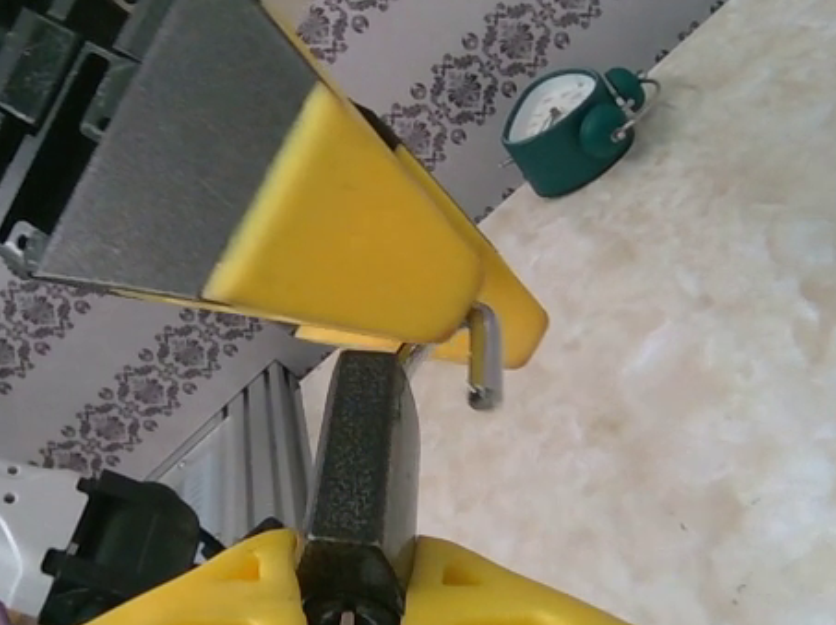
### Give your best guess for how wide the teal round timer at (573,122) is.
4.0 in

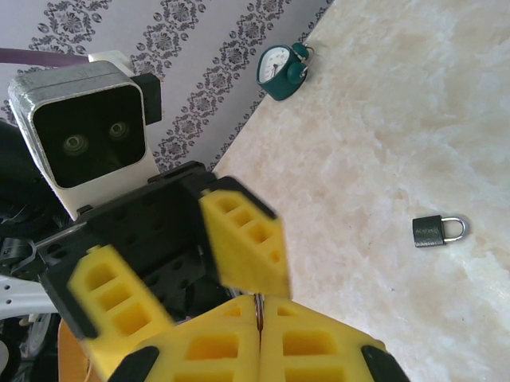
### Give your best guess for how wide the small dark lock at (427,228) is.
1.2 in

